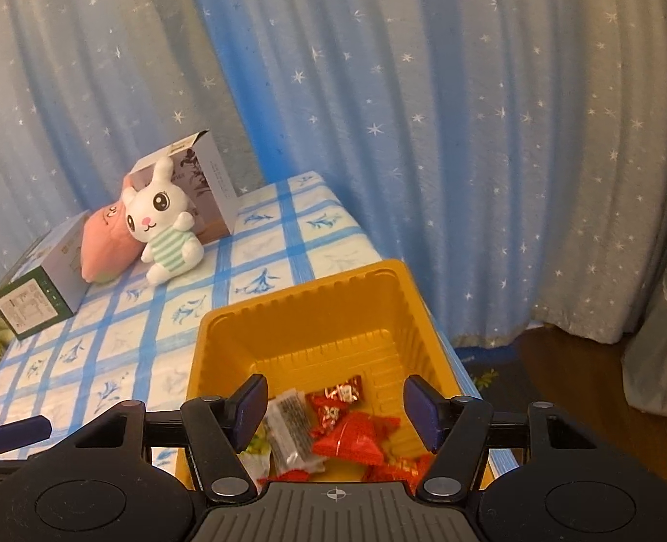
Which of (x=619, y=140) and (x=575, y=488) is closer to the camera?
(x=575, y=488)

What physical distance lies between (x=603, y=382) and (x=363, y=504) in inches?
51.36

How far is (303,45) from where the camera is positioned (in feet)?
2.054

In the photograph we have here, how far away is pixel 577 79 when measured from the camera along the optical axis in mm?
630

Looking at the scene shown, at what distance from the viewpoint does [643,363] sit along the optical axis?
805 mm

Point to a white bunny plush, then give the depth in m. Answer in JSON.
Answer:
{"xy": [162, 226], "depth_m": 0.527}

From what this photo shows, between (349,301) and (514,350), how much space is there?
1.015 metres

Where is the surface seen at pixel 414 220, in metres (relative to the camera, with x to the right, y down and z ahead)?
(0.191, -0.122, 0.844)

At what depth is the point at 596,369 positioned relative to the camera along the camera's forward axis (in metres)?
0.978

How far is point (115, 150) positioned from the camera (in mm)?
764

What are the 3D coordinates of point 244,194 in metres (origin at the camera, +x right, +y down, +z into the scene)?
(-0.200, -0.173, 0.793)

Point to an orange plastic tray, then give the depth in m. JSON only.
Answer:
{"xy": [414, 309], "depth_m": 0.300}

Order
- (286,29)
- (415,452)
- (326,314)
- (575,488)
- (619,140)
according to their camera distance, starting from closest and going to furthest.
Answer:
(575,488)
(415,452)
(326,314)
(286,29)
(619,140)

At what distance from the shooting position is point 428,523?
4.5 centimetres

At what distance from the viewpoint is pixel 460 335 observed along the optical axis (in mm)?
1102

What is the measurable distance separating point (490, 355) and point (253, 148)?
986mm

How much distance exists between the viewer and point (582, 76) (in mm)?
623

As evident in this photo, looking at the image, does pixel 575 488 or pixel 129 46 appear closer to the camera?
pixel 575 488

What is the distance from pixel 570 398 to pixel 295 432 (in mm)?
1070
